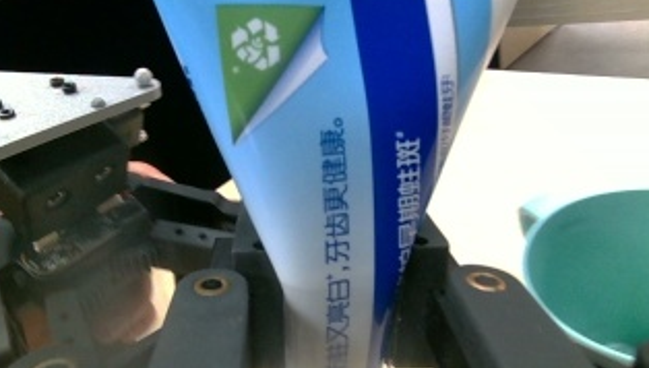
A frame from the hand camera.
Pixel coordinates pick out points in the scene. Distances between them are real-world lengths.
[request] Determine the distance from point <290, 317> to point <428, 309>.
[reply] 2.5 cm
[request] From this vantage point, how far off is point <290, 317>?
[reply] 7.5 cm
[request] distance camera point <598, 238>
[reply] 21.5 cm
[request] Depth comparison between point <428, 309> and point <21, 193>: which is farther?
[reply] point <21, 193>
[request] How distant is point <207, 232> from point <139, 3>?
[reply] 115.1 cm
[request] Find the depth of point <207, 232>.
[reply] 17.9 cm
